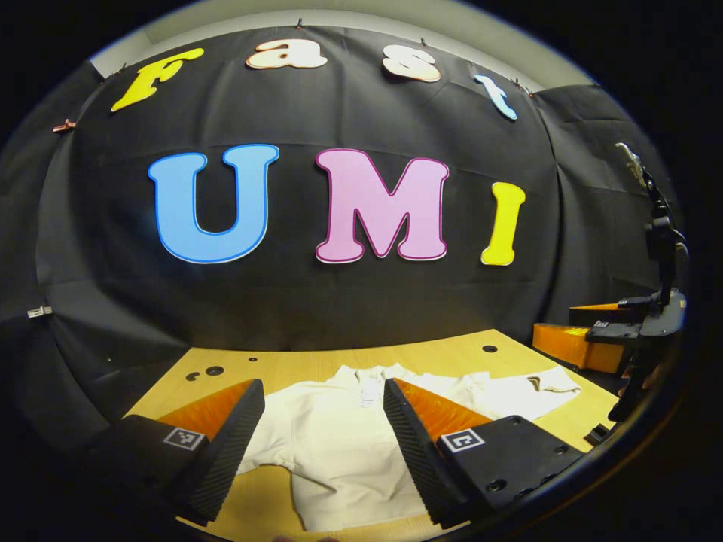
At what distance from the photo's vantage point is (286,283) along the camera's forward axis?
57.8 centimetres

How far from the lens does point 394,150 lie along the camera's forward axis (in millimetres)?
533

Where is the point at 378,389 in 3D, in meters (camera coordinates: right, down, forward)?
(0.048, 0.304, 0.488)

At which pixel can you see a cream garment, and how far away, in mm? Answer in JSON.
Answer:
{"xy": [335, 444], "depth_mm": 305}

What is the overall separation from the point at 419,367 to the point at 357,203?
0.49 m

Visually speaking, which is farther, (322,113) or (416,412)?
(322,113)

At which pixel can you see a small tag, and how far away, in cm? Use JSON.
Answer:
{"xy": [367, 393], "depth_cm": 47.3}

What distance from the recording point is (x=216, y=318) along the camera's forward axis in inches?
22.49

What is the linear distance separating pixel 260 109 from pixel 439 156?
0.48 meters

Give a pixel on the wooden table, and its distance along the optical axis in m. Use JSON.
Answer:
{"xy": [297, 363], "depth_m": 0.594}

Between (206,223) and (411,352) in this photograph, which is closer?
(206,223)

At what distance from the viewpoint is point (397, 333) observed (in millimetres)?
703

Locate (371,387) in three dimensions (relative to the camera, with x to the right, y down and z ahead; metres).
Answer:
(0.032, 0.300, 0.493)

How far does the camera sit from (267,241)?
52.9 cm

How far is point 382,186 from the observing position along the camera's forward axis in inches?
21.28

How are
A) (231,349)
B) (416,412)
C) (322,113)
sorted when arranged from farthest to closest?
(231,349), (322,113), (416,412)

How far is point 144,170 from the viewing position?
0.38m

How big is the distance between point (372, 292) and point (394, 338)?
7.72 inches

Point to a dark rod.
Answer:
[660,226]

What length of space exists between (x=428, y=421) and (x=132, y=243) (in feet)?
2.45

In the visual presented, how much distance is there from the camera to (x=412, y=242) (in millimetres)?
599
